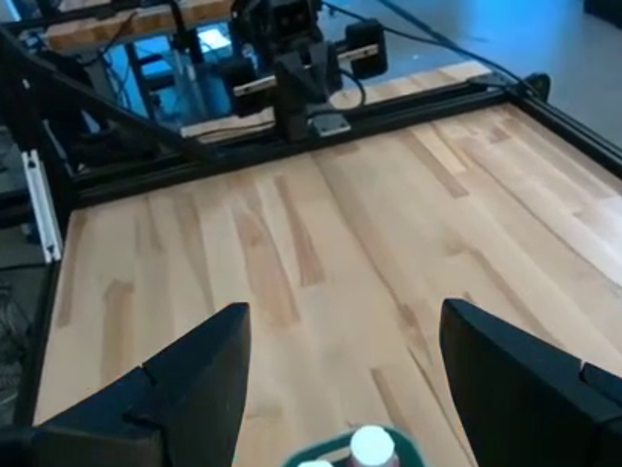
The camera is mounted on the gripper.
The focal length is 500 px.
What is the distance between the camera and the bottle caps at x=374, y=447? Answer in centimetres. 30.3 cm
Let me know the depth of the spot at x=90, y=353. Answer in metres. 0.519 m
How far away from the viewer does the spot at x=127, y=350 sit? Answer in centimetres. 51.7 cm
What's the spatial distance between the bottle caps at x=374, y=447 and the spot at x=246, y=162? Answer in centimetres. 53.9 cm
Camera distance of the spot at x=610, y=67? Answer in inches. 108.4 in
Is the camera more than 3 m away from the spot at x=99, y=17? No
